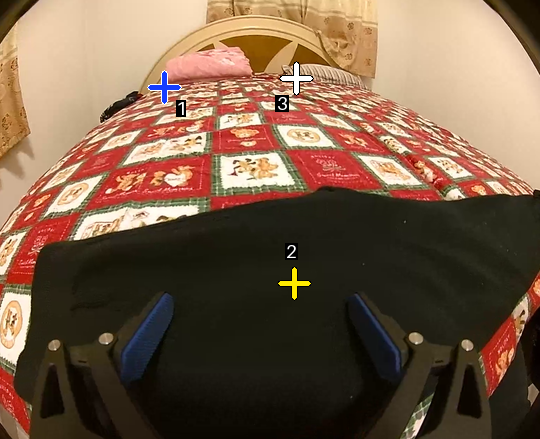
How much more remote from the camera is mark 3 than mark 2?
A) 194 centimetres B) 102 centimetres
B
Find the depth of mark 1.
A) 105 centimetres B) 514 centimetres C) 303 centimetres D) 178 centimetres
A
